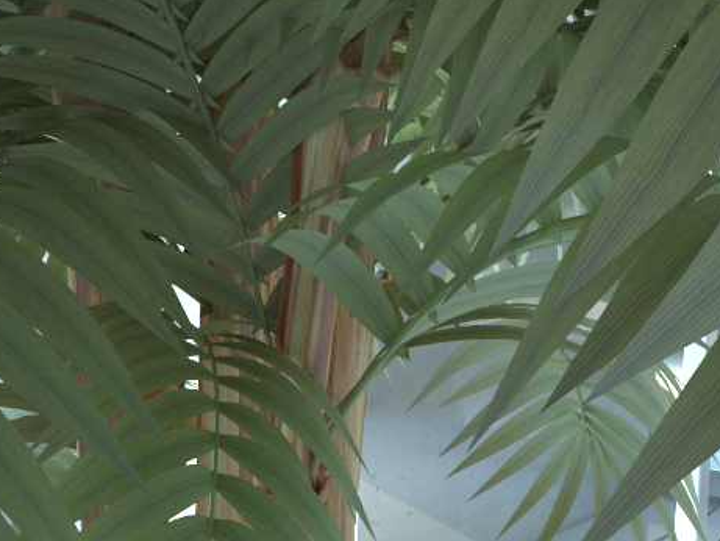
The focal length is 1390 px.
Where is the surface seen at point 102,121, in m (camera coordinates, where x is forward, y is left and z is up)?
(0.50, 0.09, 0.05)

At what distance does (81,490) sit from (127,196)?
5.4 inches

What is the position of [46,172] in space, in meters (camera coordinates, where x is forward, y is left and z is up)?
(0.46, 0.10, 0.03)

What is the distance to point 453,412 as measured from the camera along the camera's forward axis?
1985 mm

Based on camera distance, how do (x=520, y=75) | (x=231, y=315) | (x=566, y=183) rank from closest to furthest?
1. (x=566, y=183)
2. (x=520, y=75)
3. (x=231, y=315)

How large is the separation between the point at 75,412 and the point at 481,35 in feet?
0.61

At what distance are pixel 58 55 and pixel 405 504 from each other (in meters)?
1.57

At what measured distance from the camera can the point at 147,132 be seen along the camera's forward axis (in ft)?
1.61

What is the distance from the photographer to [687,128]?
0.67 ft

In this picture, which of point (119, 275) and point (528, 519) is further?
point (528, 519)

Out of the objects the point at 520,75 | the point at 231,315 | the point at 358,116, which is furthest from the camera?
the point at 231,315

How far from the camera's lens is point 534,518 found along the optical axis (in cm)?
191

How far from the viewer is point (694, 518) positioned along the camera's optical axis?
81cm

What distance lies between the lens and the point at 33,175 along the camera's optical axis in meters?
0.46

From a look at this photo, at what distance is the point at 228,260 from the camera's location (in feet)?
1.74

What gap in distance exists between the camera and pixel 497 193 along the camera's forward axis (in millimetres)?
307

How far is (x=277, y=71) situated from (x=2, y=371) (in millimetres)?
162

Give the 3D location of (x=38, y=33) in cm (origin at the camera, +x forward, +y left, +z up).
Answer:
(48, 11, 8)

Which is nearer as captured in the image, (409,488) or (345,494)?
(345,494)

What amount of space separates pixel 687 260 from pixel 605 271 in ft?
0.08

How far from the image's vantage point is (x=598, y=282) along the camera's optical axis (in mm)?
265

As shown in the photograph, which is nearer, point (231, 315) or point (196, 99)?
point (196, 99)

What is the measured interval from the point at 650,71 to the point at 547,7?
0.08 ft
